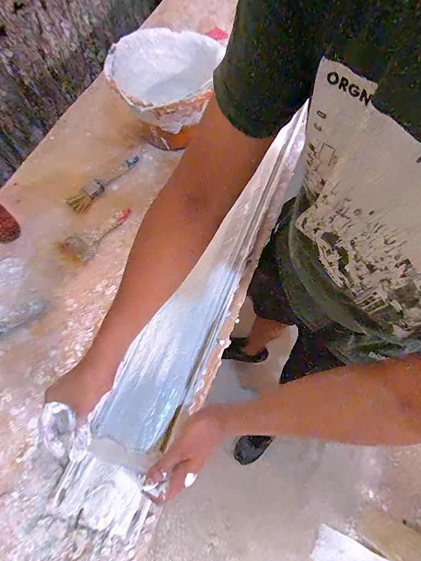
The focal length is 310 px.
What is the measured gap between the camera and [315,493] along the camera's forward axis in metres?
1.204

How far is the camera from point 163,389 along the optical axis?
1.618 feet

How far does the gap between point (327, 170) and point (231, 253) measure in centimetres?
32.4

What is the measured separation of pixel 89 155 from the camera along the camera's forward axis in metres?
0.746

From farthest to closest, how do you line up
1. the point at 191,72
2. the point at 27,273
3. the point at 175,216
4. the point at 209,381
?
the point at 191,72
the point at 27,273
the point at 209,381
the point at 175,216

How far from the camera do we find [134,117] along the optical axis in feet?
2.561

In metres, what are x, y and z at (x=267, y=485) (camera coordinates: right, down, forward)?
(0.224, 0.812, 1.214)

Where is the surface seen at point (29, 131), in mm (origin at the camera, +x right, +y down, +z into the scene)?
(-745, -614, 1262)

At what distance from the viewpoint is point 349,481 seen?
1.205 metres

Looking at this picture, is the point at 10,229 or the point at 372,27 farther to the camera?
the point at 10,229

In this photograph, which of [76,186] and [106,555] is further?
[76,186]

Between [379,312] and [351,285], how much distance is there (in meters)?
0.038

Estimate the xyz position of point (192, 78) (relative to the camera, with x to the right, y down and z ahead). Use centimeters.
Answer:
(-4.1, -46.0, 69.8)

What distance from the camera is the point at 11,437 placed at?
1.654 feet

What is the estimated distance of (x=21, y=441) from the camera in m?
0.502

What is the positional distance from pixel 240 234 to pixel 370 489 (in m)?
1.200

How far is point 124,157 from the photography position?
743 millimetres

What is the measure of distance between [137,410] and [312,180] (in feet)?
1.353

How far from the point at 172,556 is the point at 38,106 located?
1.793 m

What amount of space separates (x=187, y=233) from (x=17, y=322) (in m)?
0.401

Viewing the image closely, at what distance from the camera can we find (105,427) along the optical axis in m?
0.468

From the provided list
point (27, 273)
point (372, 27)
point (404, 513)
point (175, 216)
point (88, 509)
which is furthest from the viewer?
point (404, 513)

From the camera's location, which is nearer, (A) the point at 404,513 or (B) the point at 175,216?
(B) the point at 175,216
